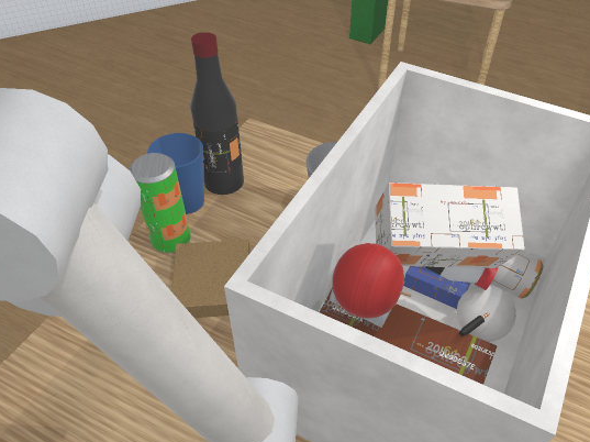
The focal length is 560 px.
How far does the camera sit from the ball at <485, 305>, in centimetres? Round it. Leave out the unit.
61

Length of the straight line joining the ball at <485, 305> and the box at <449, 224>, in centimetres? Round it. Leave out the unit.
13

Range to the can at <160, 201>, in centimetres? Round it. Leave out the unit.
68

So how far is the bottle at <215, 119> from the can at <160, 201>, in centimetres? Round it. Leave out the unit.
13

